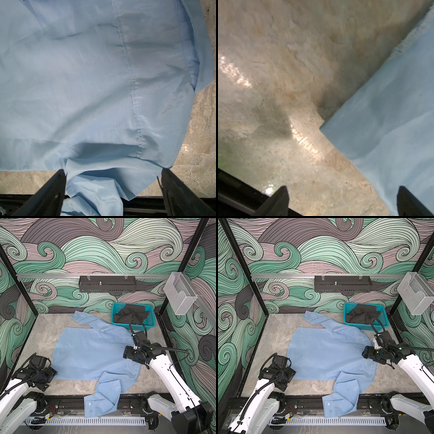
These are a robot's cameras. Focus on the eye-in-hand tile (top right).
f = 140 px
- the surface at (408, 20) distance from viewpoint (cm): 10
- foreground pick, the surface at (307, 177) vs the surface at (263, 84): surface at (263, 84)
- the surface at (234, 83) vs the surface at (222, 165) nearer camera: surface at (234, 83)
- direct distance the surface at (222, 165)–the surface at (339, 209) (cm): 13
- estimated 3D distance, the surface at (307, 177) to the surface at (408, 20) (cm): 16
